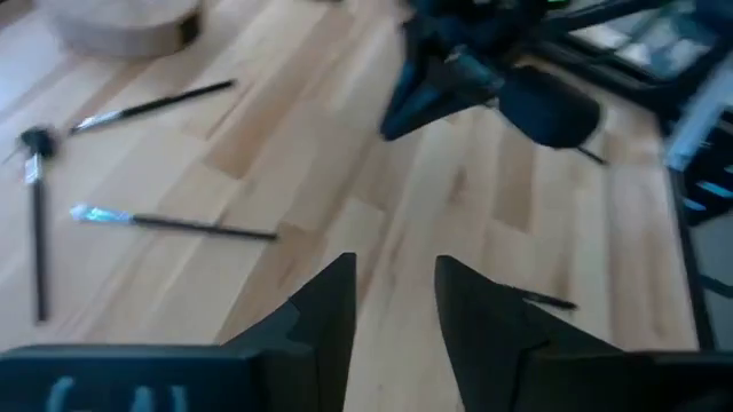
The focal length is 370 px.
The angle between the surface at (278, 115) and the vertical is 90°.
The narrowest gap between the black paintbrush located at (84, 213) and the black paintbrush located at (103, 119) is 7 cm.
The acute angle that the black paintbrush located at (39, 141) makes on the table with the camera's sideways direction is 66°.
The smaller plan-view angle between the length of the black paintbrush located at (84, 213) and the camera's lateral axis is 1°.
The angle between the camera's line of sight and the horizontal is 56°.
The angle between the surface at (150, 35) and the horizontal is 82°.
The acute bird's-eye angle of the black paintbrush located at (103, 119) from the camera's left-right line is 37°.
